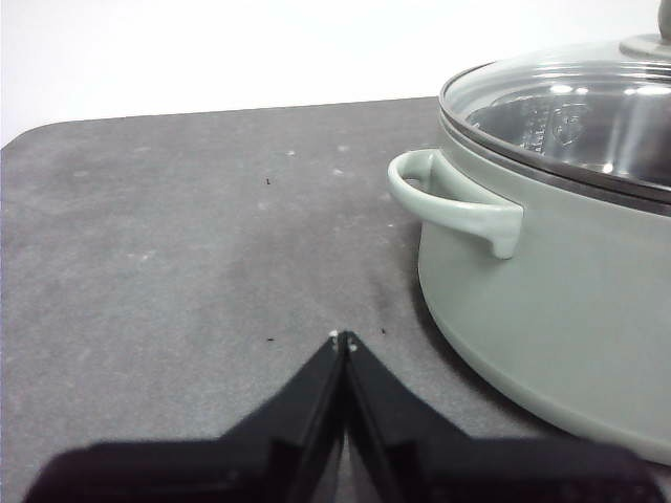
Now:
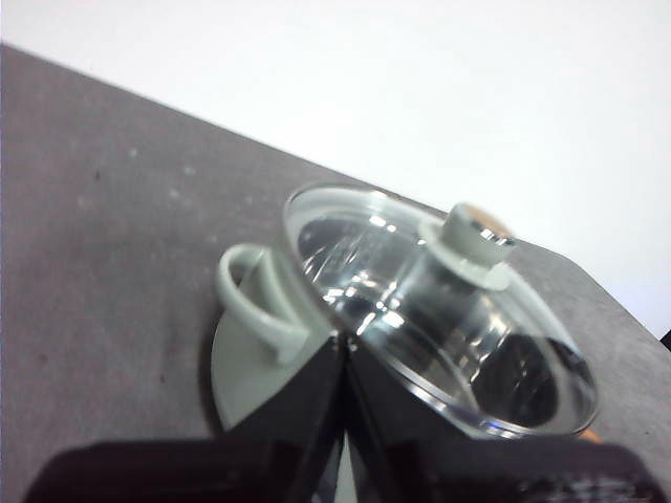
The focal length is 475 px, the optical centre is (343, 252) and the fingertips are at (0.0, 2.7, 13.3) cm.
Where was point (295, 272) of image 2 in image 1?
[477, 147]
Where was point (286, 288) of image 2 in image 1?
[474, 171]
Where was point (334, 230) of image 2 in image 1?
[512, 119]
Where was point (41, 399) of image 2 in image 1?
[278, 374]
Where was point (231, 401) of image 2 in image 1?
[460, 329]
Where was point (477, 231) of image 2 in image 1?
out of view
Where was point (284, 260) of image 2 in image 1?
[459, 144]
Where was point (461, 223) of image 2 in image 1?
out of view
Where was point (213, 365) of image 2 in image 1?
[427, 301]
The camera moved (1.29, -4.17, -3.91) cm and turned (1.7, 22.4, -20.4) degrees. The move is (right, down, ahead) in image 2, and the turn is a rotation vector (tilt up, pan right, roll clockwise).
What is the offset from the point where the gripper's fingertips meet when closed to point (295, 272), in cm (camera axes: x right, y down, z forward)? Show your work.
Same point in image 1: (477, 147)
Lens distortion: small
Corrected for the turn = (477, 147) rotated by (-1.7, -22.4, 20.4) degrees = (316, 184)
Disparity in y = 184 - 272 = -88 px
Pixels from centre = 184 - 252 = -68 px
Depth = (focal length * move down - pixels from centre * move ahead) / disparity = (475 * (-4.17) - (-68) * (-3.91)) / (-88) = (-1980.75 - 265.88) / (-88) = -2246.63 / (-88) = 25.5 cm
Right of the camera = (x - centre x) * depth / focal length = (295 - 343) * 25.5 / 475 = -2.6 cm
Down from the camera = (y - centre y) * depth / focal length = (272 - 252) * 25.5 / 475 = 1.1 cm
From the fingertips = (right, down, depth) - fingertips = (-2.6, 1.1, 25.5) - (0.0, 2.7, 13.3) = (-2.6, -1.6, 12.2) cm
If I closed now, would that point be between the fingertips? no
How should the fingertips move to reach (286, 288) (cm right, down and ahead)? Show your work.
Same point in image 1: (474, 171)
Lens distortion: small
Corrected for the turn = (474, 171) rotated by (-1.7, -22.4, 20.4) degrees = (305, 204)
Disparity in y = 204 - 288 = -84 px
Pixels from centre = 204 - 252 = -48 px
Depth = (focal length * move down - pixels from centre * move ahead) / disparity = (475 * (-4.17) - (-48) * (-3.91)) / (-84) = (-1980.75 - 187.68) / (-84) = -2168.43 / (-84) = 25.8 cm
Right of the camera = (x - centre x) * depth / focal length = (286 - 343) * 25.8 / 475 = -3.1 cm
Down from the camera = (y - centre y) * depth / focal length = (288 - 252) * 25.8 / 475 = 2.0 cm
From the fingertips = (right, down, depth) - fingertips = (-3.1, 2.0, 25.8) - (0.0, 2.7, 13.3) = (-3.1, -0.7, 12.5) cm
If I closed now, would that point be between the fingertips? no
